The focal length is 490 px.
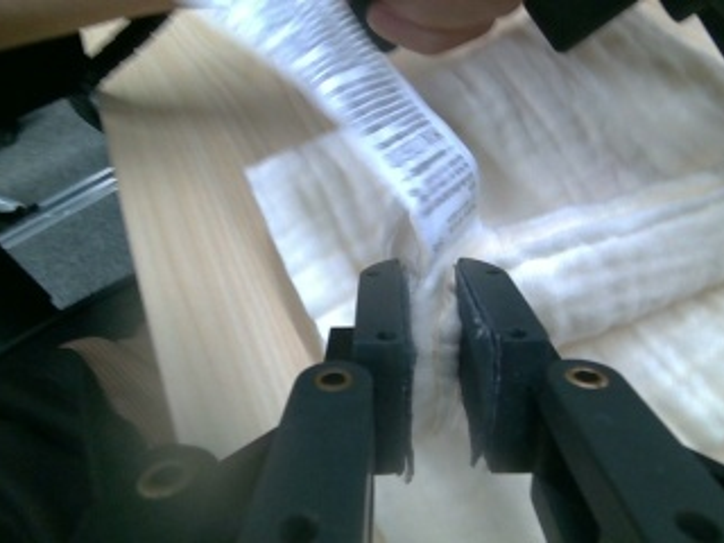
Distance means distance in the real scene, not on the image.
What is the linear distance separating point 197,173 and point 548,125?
137 millimetres

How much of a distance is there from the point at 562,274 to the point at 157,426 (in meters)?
0.203

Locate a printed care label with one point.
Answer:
(406,136)

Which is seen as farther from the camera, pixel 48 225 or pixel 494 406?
pixel 48 225

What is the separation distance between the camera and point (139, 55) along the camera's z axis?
0.260 metres

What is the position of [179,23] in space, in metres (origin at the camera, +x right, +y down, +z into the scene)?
(-0.097, -0.133, 0.267)

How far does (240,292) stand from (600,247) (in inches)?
4.39

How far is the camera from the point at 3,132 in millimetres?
1538

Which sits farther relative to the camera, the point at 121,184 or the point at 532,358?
the point at 121,184

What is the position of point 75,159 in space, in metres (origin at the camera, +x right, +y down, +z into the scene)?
(-0.787, -0.309, 1.384)

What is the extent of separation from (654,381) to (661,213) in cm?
5.7

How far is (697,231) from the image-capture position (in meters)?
0.135

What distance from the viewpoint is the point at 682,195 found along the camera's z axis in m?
0.142

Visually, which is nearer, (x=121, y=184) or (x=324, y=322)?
(x=324, y=322)

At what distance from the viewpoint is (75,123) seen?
4.843 feet

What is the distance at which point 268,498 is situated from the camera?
5.0 cm

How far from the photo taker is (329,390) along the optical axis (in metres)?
0.068

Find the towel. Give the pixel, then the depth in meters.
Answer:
(632, 247), 0.125 meters

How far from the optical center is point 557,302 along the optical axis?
0.121 metres
